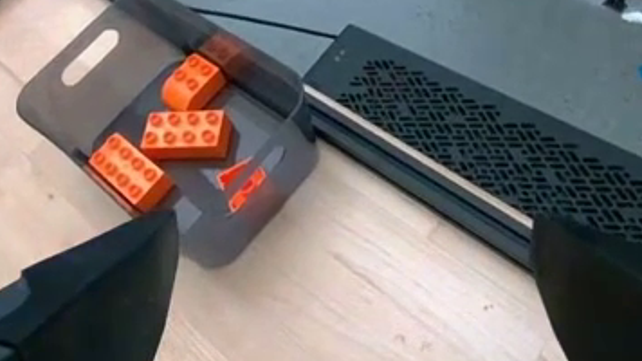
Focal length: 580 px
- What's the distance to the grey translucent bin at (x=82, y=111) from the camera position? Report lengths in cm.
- approximately 47.1 centimetres
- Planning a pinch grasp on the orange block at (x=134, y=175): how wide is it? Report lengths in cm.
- approximately 3.4 centimetres
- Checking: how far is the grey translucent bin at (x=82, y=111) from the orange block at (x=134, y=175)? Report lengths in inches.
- approximately 3.2 inches
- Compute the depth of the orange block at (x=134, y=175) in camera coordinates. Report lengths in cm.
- approximately 43.5 centimetres
